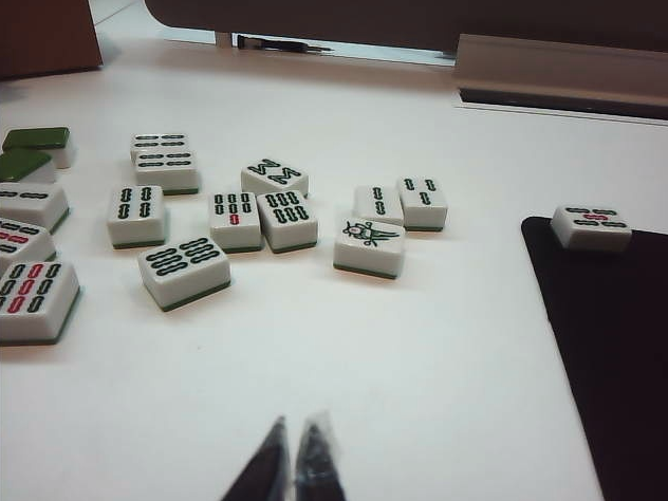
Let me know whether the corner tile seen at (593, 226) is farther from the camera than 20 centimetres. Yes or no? yes
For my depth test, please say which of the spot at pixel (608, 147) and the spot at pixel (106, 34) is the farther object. The spot at pixel (106, 34) is farther.
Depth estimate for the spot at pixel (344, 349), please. I'd estimate 26.2 centimetres.
